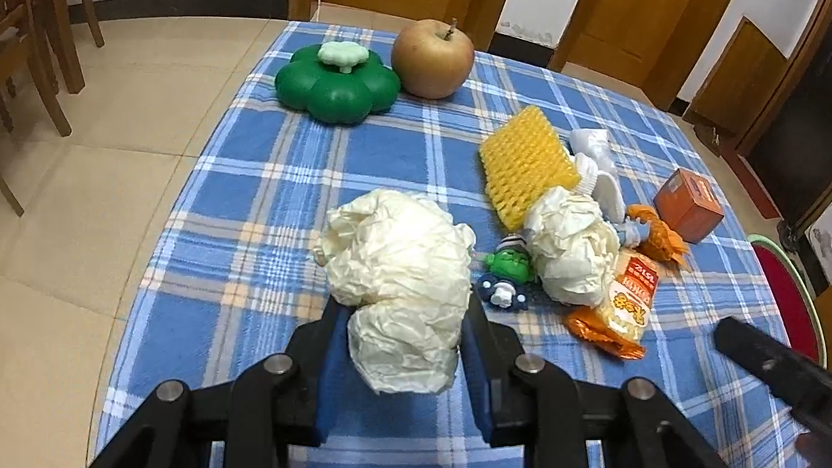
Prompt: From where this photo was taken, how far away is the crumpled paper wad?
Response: 0.104 metres

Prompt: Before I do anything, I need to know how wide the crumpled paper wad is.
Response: 0.042 metres

